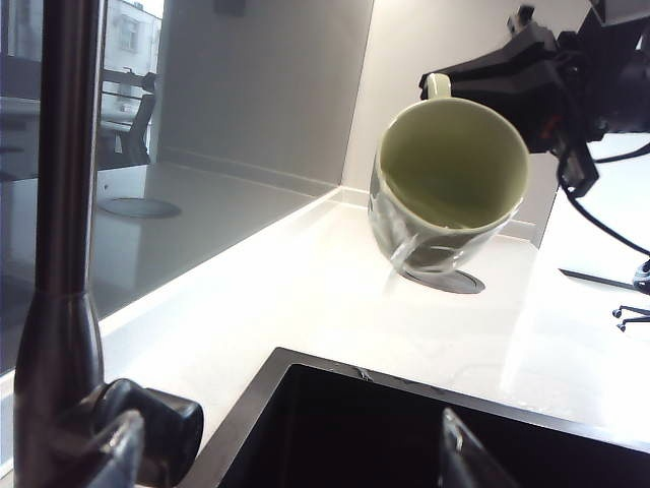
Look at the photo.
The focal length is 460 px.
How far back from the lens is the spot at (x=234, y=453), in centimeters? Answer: Approx. 33.0 cm.
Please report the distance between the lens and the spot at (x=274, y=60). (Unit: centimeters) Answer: Approx. 67.6 cm.
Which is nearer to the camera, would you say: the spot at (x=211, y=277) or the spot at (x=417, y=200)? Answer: The spot at (x=417, y=200).
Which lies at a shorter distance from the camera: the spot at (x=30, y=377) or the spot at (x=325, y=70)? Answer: The spot at (x=30, y=377).
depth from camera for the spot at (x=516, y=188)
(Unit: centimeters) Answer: Approx. 27.2 cm.
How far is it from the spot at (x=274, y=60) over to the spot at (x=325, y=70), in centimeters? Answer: Approx. 30.5 cm.
